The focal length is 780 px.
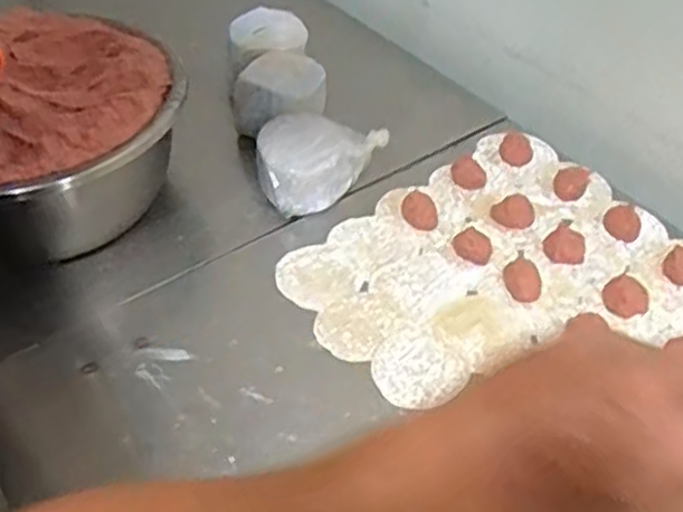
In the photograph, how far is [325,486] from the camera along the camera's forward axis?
303 millimetres

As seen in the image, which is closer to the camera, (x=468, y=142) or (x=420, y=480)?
(x=420, y=480)

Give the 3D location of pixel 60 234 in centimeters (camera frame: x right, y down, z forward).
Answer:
(-24.0, -1.9, 65.9)

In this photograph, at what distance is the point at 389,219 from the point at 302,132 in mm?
119

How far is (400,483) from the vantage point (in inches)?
11.64

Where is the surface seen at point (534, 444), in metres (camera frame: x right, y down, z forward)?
(0.069, 0.067, 0.278)

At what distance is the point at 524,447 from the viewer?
27.9 centimetres

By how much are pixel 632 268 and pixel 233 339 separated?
1.151ft

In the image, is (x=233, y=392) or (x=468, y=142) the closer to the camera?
(x=233, y=392)

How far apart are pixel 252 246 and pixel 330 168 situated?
0.102m

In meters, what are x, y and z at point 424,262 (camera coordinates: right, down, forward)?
(0.073, 0.005, 0.689)

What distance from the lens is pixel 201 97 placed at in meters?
1.038

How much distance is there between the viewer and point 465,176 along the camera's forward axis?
753mm

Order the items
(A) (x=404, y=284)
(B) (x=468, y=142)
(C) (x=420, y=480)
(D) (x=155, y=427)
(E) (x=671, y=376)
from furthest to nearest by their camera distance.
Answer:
(B) (x=468, y=142) → (A) (x=404, y=284) → (D) (x=155, y=427) → (C) (x=420, y=480) → (E) (x=671, y=376)

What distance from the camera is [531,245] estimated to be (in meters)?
0.700

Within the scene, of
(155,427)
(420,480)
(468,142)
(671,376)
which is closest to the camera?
(671,376)

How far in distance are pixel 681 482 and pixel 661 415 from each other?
2.6cm

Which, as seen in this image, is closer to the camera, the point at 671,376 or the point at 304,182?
the point at 671,376

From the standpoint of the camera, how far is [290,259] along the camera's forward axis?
686mm

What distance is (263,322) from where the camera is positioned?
0.647 metres

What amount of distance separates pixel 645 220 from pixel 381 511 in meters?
0.508

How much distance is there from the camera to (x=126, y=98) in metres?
0.630

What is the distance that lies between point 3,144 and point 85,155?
0.065 m
